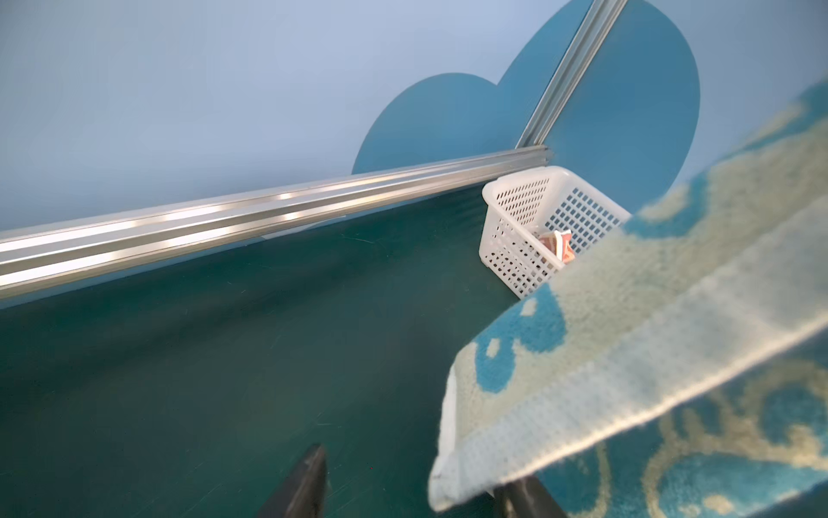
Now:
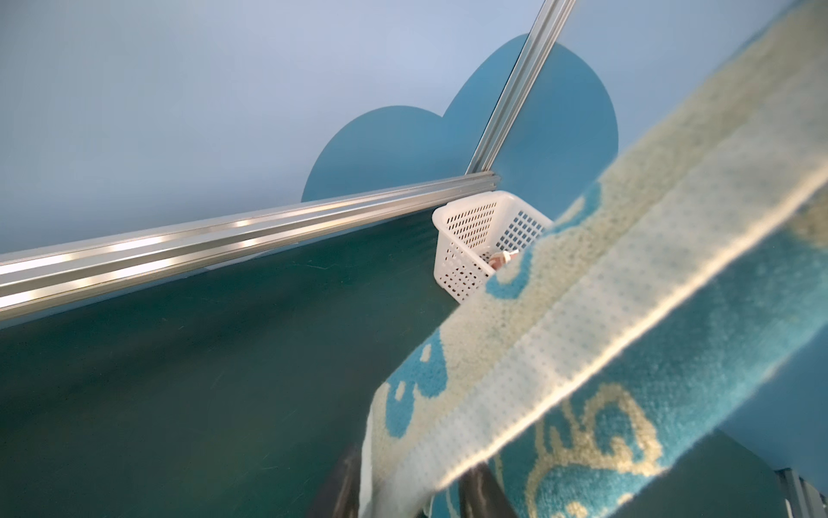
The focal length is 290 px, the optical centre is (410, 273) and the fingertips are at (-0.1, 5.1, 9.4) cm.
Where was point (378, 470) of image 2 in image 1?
[468, 421]
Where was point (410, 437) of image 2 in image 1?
[514, 392]
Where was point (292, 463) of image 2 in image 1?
[344, 422]
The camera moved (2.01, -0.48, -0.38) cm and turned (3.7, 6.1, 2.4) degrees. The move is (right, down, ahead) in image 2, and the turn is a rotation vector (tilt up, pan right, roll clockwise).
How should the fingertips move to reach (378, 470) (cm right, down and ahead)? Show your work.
In image 1: (468, 421)
Lens distortion: small
Without the rotation = (468, 421) rotated by (-3.7, -6.1, -2.4) degrees = (445, 441)
Shift in x = 445 − 378 = 67 px
Pixels from centre = 445 − 410 = 35 px
Depth = (focal length × move right − pixels from centre × move ahead) / shift = (290 × 2.01 − 35 × (-0.38)) / 67 = (582.9 − (-13.3)) / 67 = 596.2 / 67 = 8.9 cm
Right of the camera ≈ -1.0 cm
Down from the camera ≈ 5.6 cm
Offset = (right, down, depth) − fingertips = (-1.0, 5.6, 8.9) − (-0.1, 5.1, 9.4) = (-0.9, 0.5, -0.5) cm
Between the fingers? yes
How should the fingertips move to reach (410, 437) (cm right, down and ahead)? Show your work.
In image 1: (514, 392)
Lens distortion: small
Without the rotation = (514, 392) rotated by (-3.7, -6.1, -2.4) degrees = (488, 406)
Shift in x = 488 − 410 = 78 px
Pixels from centre = 488 − 410 = 78 px
Depth = (focal length × move right − pixels from centre × move ahead) / shift = (290 × 2.01 − 78 × (-0.38)) / 78 = (582.9 − (-29.64)) / 78 = 612.54 / 78 = 7.9 cm
Right of the camera ≈ 0.0 cm
Down from the camera ≈ 4.1 cm
Offset = (right, down, depth) − fingertips = (0.0, 4.1, 7.9) − (-0.1, 5.1, 9.4) = (0.1, -1.0, -1.5) cm
Between the fingers? maybe
